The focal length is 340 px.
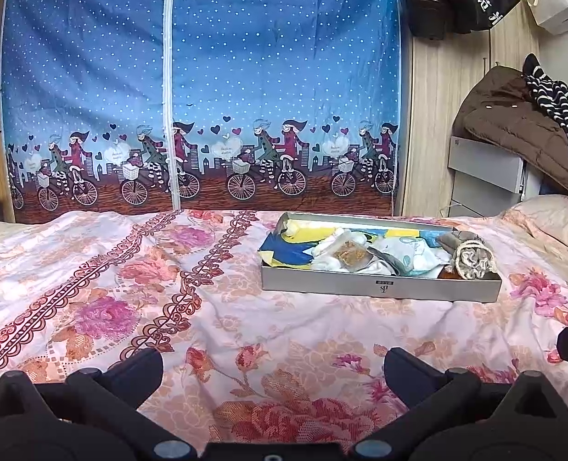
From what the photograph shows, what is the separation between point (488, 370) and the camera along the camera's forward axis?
312 millimetres

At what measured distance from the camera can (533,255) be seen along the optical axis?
62.3cm

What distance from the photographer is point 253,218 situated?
0.78 m

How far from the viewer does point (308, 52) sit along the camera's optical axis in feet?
3.75

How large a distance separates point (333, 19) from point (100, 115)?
930 mm

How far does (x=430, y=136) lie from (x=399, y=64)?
324mm

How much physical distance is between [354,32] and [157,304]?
3.953 ft

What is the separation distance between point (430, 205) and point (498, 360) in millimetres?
1180

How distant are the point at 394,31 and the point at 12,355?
1.50 metres

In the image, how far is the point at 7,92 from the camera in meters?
1.00

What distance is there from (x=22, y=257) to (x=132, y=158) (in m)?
0.68

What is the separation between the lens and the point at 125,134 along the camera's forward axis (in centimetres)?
112.3

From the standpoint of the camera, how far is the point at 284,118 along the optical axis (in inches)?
47.43

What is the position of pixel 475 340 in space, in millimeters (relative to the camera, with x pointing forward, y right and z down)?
(365, 242, 130)

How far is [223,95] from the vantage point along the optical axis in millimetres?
1140

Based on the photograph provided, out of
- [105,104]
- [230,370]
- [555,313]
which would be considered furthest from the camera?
[105,104]

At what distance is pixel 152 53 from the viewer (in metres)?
1.05

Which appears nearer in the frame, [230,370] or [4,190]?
[230,370]

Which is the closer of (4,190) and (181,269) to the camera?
(181,269)

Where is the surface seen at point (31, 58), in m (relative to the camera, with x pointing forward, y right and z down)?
(0.969, -0.993, -0.734)

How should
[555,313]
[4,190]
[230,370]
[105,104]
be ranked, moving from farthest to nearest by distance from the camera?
[4,190] → [105,104] → [555,313] → [230,370]

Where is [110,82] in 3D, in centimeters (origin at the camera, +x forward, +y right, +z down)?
(105.5, -62.1, -55.9)

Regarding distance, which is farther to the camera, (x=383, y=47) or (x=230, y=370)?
(x=383, y=47)
